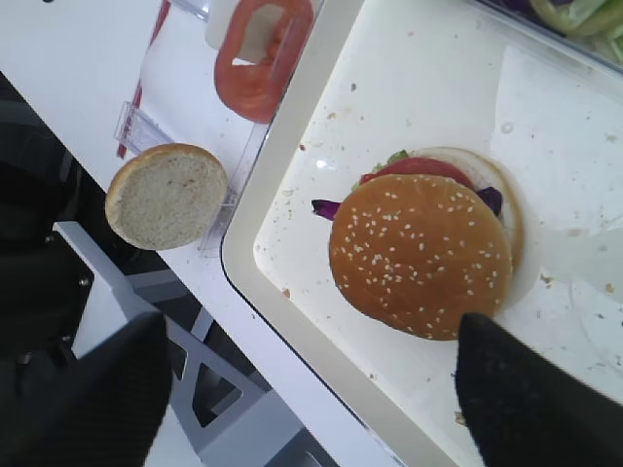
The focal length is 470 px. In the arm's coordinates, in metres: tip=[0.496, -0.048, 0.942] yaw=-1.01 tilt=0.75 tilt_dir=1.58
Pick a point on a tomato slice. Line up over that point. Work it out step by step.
Tomato slice: at (251, 89)
Going straight down, the gripper lands at: (474, 291)
Gap right in the image ≈ -0.152 m
Gap up in the image ≈ 0.114 m
Image right, in the arm's axes = (cos(yaw), sin(yaw)) = (cos(-1.01), sin(-1.01)) = (0.532, -0.847)
Image up, in the arm's axes = (-sin(yaw), cos(yaw)) = (0.847, 0.532)
Move = gap right · image right + gap up · image up = -0.152 · (0.532, -0.847) + 0.114 · (0.847, 0.532) = (0.016, 0.189) m
New position = tip + move = (0.496, -0.048) + (0.016, 0.189) = (0.512, 0.141) m
Length of the move = √(0.016² + 0.189²) = 0.190 m
Lined up already (within 0.02 m)? 0.190 ≥ 0.02, so no
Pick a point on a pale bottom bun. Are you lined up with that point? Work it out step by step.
Pale bottom bun: at (165, 197)
Going straight down, the gripper lands at: (474, 291)
Gap right in the image ≈ -0.212 m
Gap up in the image ≈ 0.044 m
Image right, in the arm's axes = (cos(yaw), sin(yaw)) = (cos(-1.01), sin(-1.01)) = (0.532, -0.847)
Image up, in the arm's axes = (-sin(yaw), cos(yaw)) = (0.847, 0.532)
Move = gap right · image right + gap up · image up = -0.212 · (0.532, -0.847) + 0.044 · (0.847, 0.532) = (-0.076, 0.203) m
New position = tip + move = (0.496, -0.048) + (-0.076, 0.203) = (0.420, 0.155) m
Length of the move = √((-0.076)² + 0.203²) = 0.217 m
Lined up (within 0.02 m)? 0.217 ≥ 0.02, so no
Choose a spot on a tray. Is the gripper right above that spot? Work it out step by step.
Tray: at (429, 73)
Going straight down, the gripper lands at: (474, 291)
Gap right in the image ≈ -0.041 m
Gap up in the image ≈ 0.112 m
Image right, in the arm's axes = (cos(yaw), sin(yaw)) = (cos(-1.01), sin(-1.01)) = (0.532, -0.847)
Image up, in the arm's axes = (-sin(yaw), cos(yaw)) = (0.847, 0.532)
Move = gap right · image right + gap up · image up = -0.041 · (0.532, -0.847) + 0.112 · (0.847, 0.532) = (0.073, 0.094) m
New position = tip + move = (0.496, -0.048) + (0.073, 0.094) = (0.569, 0.046) m
Length of the move = √(0.073² + 0.094²) = 0.119 m
Lined up (within 0.02 m)? 0.119 ≥ 0.02, so no
